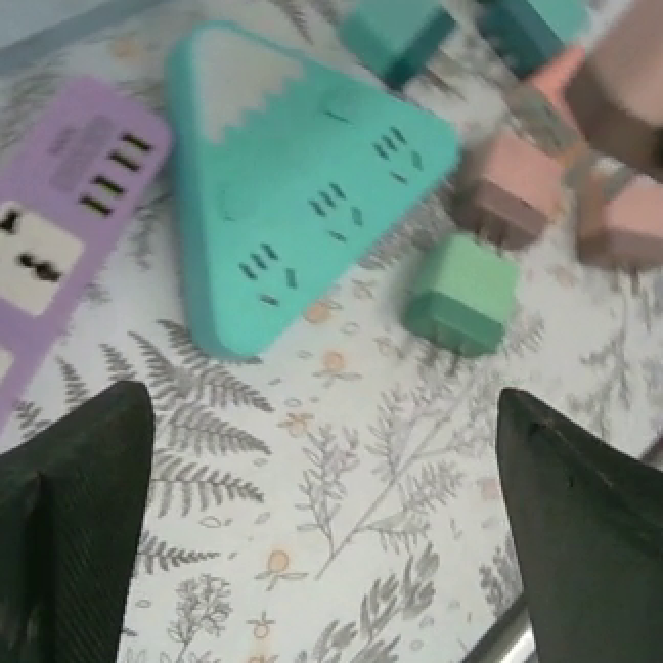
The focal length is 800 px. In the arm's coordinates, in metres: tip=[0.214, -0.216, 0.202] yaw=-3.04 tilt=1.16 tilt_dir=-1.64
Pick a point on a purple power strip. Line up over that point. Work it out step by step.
Purple power strip: at (7, 299)
Going straight down, the gripper lands at: (150, 457)
Offset right in the image: about -0.061 m
Offset up in the image: about 0.053 m
Image right, in the arm's axes = (cos(yaw), sin(yaw)) = (cos(-3.04), sin(-3.04)) = (-0.995, -0.101)
Image up, in the arm's axes = (-sin(yaw), cos(yaw)) = (0.101, -0.995)
Move = offset right * image right + offset up * image up = -0.061 * (-0.995, -0.101) + 0.053 * (0.101, -0.995) = (0.066, -0.047) m
New position = tip + move = (0.214, -0.216) + (0.066, -0.047) = (0.280, -0.263) m
Distance to move = sqrt(0.066^2 + (-0.047)^2) = 0.081 m
Already lined up (within 0.02 m)? 0.081 >= 0.02, so no
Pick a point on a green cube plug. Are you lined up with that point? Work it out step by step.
Green cube plug: at (463, 291)
Going straight down, the gripper lands at: (150, 457)
Offset right in the image: about 0.130 m
Offset up in the image: about 0.076 m
Image right, in the arm's axes = (cos(yaw), sin(yaw)) = (cos(-3.04), sin(-3.04)) = (-0.995, -0.101)
Image up, in the arm's axes = (-sin(yaw), cos(yaw)) = (0.101, -0.995)
Move = offset right * image right + offset up * image up = 0.130 * (-0.995, -0.101) + 0.076 * (0.101, -0.995) = (-0.122, -0.089) m
New position = tip + move = (0.214, -0.216) + (-0.122, -0.089) = (0.092, -0.305) m
Distance to move = sqrt((-0.122)^2 + (-0.089)^2) = 0.151 m
Lined up (within 0.02 m)? 0.151 >= 0.02, so no
